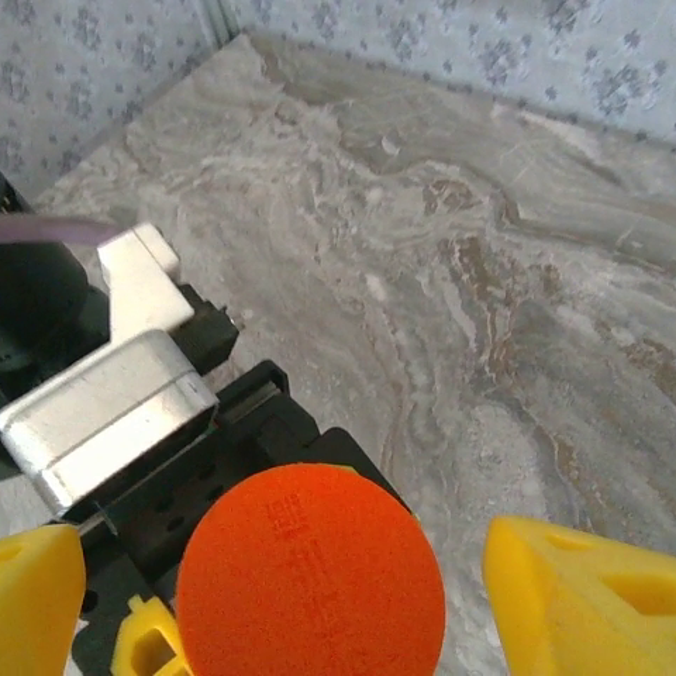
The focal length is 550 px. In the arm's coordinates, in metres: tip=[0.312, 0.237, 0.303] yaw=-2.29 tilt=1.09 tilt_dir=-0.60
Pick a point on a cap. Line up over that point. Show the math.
Cap: at (311, 571)
Where the gripper would land: (294, 560)
Gap right in the picture ≈ 0.003 m
Gap up in the picture ≈ -0.002 m
Picture right, in the arm's axes = (cos(yaw), sin(yaw)) = (cos(-2.29), sin(-2.29)) = (-0.659, -0.752)
Picture up, in the arm's axes = (-sin(yaw), cos(yaw)) = (0.752, -0.659)
Move = gap right × picture right + gap up × picture up = 0.003 × (-0.659, -0.752) + (-0.002) × (0.752, -0.659) = (-0.003, -0.001) m
Goal = tip + move = (0.312, 0.237) + (-0.003, -0.001) = (0.309, 0.236) m
Distance to move = √((-0.003)² + (-0.001)²) = 0.003 m
Lined up before moving (within 0.02 m)? 0.003 < 0.02, so yes
